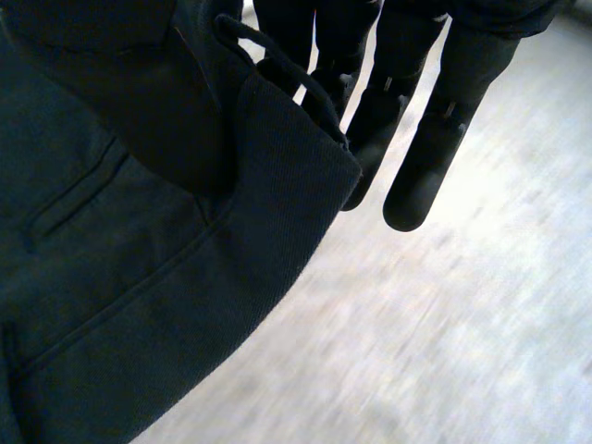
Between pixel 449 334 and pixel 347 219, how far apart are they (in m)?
0.233

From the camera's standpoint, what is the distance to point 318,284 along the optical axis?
0.556 m

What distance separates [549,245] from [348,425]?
1.495 ft

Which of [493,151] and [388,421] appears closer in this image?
[388,421]

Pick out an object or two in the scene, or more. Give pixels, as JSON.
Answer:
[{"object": "garment", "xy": [120, 305]}, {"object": "drawstring", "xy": [280, 54]}]

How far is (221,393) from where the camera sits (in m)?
0.474

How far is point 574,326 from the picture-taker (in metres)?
0.557

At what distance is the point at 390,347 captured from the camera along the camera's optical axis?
0.518 metres

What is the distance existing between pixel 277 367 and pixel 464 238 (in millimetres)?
374

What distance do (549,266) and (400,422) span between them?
1.198ft

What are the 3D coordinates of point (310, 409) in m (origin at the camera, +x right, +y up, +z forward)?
(0.023, -0.246, 0.469)

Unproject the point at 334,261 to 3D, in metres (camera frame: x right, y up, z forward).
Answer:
(0.066, -0.067, 0.575)

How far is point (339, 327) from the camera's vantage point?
20.70 inches

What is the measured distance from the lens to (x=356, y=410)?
473 millimetres

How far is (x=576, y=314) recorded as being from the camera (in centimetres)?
56.6

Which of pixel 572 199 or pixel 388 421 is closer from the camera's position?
pixel 388 421

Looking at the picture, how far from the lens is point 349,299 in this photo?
1.801ft
